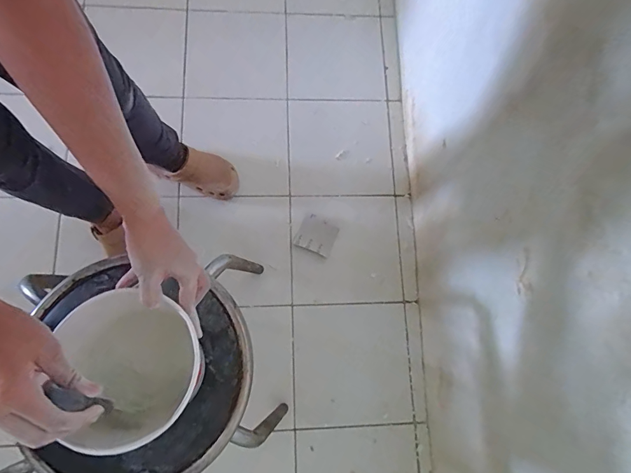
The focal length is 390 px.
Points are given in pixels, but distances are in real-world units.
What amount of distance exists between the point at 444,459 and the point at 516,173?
66.2 cm

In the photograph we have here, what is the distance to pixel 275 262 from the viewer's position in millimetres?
1080

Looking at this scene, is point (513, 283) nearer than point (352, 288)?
Yes

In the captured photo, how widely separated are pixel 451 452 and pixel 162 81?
4.108 feet

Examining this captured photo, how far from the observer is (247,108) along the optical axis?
1216 mm

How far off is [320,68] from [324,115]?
0.773ft

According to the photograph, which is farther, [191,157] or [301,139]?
[301,139]

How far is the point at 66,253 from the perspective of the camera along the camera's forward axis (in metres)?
1.111

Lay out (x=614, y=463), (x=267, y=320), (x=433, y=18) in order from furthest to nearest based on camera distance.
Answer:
(x=433, y=18) > (x=267, y=320) > (x=614, y=463)

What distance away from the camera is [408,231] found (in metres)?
1.146

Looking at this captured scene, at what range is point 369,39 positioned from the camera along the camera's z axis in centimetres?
134.6

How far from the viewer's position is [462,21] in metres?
1.042

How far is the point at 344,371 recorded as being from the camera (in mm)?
1033

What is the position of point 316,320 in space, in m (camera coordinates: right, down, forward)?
(0.003, 0.225, 1.061)

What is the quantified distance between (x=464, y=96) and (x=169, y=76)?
0.865 m

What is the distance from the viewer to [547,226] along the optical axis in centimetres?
56.7

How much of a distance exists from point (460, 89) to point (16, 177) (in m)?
1.043

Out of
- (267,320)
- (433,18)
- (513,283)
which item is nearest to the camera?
(513,283)

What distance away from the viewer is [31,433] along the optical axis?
0.330 m

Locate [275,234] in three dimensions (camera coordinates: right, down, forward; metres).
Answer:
(-0.111, -0.006, 1.097)

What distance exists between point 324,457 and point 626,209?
860 mm

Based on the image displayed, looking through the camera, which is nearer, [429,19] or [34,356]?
[34,356]

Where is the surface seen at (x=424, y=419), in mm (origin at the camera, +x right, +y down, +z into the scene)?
(284, 478, 1025)
